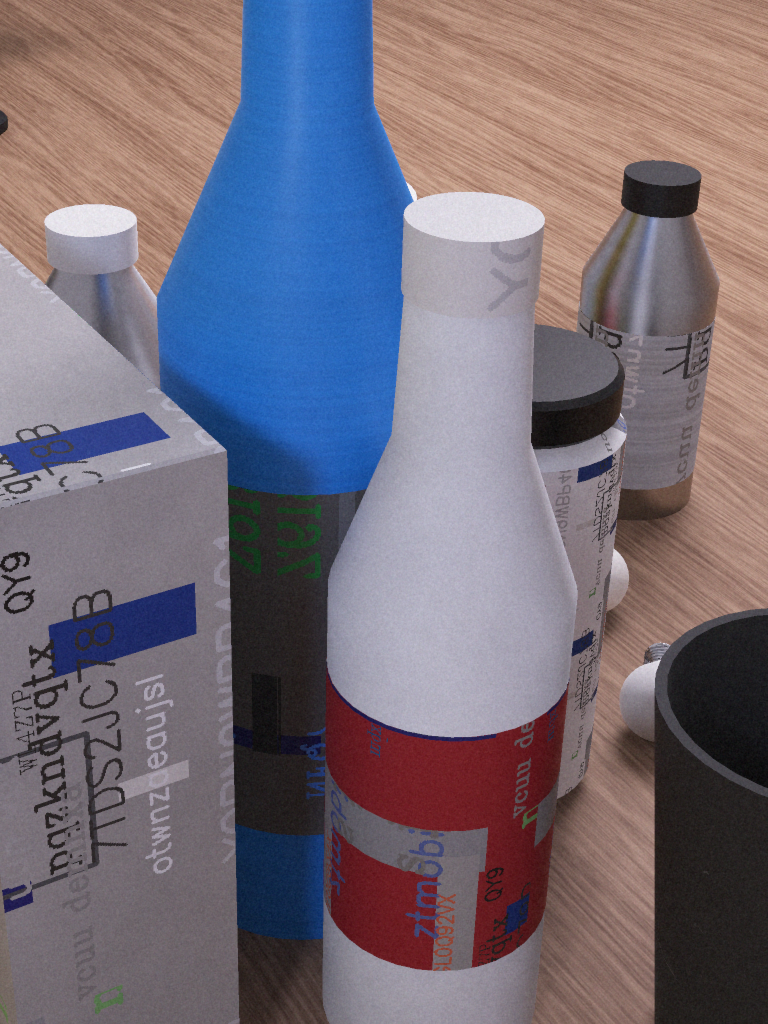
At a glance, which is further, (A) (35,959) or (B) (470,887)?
(B) (470,887)

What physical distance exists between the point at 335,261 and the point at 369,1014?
19.8 cm

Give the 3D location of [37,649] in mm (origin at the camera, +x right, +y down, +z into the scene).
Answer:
(-71, 28, 343)

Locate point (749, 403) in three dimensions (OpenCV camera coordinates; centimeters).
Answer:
(17.5, -5.2, 80.2)

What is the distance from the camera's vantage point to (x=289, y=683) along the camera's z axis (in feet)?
1.455

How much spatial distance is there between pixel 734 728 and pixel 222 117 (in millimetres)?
810

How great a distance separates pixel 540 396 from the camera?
18.42 inches

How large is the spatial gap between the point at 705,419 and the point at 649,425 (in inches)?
4.48

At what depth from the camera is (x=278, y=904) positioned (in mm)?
484

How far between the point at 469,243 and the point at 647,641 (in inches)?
12.31

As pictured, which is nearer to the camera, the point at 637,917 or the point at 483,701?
the point at 483,701

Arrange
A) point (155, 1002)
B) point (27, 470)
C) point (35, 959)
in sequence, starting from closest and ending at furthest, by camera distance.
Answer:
point (27, 470), point (35, 959), point (155, 1002)

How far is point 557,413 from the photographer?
0.465m

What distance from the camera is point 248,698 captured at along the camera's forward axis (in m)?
0.449

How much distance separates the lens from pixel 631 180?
65.0 cm

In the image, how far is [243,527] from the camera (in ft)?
1.385

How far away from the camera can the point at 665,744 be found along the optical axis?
1.318ft

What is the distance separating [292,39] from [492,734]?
166mm

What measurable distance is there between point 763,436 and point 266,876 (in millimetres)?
386

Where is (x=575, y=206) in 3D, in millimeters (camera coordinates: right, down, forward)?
(117, -187, 1029)

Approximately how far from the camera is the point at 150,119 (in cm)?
115.3

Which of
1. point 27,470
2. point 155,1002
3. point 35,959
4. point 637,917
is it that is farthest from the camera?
point 637,917

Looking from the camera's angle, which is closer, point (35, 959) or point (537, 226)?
point (537, 226)
